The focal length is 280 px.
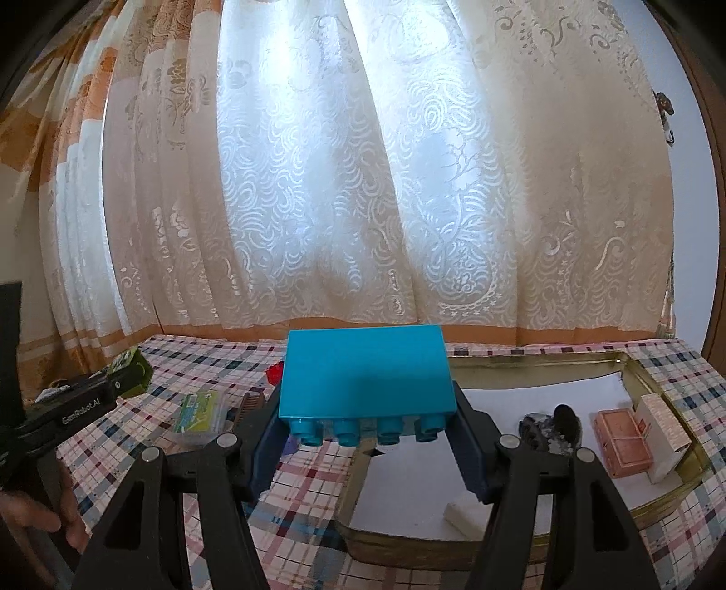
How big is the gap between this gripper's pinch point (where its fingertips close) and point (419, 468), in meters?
0.118

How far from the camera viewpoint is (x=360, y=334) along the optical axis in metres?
0.109

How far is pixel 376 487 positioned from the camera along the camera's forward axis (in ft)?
0.596

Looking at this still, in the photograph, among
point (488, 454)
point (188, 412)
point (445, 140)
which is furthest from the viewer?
point (445, 140)

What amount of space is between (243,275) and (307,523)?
0.378 metres

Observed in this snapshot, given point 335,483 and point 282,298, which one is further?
point 282,298

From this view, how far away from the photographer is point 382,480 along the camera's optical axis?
0.188 meters

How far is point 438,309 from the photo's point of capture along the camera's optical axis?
0.390 m

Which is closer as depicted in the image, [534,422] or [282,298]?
[534,422]

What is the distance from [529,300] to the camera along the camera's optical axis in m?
0.348

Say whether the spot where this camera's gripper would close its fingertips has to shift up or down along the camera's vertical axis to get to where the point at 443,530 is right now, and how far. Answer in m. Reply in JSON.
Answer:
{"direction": "down", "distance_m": 0.108}

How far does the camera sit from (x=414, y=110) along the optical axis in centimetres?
28.1

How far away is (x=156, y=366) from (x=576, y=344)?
720mm

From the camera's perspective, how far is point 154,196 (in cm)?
40.8

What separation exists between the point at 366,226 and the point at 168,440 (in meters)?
0.361

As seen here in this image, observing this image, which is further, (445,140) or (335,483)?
(445,140)

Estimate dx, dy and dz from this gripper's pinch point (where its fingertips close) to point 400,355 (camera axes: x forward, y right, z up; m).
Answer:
(-0.027, 0.012, 0.021)

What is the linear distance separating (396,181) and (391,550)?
37.5cm

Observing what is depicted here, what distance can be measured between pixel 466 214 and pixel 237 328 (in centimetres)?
42.3

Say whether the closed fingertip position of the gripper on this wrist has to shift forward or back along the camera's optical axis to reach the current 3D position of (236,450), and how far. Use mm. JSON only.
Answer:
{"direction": "back", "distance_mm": 61}

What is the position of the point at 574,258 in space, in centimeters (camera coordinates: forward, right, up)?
(30.0, 28.5, 7.4)

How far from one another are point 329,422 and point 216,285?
17.84 inches

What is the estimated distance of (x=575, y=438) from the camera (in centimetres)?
15.1

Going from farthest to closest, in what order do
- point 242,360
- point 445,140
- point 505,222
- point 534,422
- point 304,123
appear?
1. point 242,360
2. point 304,123
3. point 505,222
4. point 445,140
5. point 534,422

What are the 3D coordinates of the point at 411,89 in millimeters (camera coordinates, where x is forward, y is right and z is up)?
(268, 57, 285)

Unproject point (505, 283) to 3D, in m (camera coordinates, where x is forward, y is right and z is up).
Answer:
(0.341, 0.187, 0.040)

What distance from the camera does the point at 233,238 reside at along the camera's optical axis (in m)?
0.394
